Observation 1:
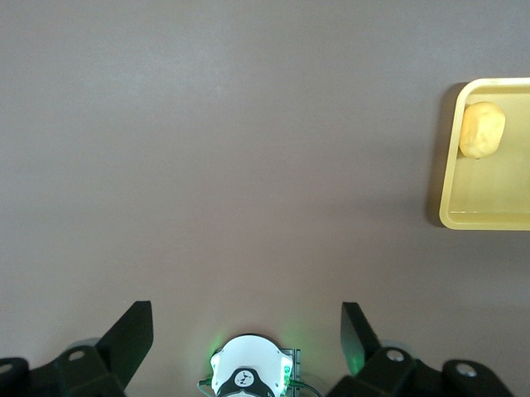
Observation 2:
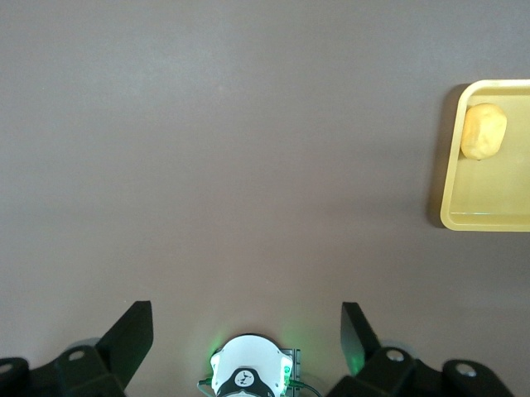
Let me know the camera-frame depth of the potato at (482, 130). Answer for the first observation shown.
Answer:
20.4 in
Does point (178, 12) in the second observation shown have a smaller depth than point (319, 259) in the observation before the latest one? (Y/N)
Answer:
Y
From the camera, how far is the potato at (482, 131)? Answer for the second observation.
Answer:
20.4 in
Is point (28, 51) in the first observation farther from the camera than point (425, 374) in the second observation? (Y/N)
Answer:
Y
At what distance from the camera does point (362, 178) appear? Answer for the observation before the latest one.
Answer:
23.4 in
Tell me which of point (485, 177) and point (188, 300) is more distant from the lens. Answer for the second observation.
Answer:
point (188, 300)
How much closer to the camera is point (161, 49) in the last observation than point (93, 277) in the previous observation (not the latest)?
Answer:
5.9 in
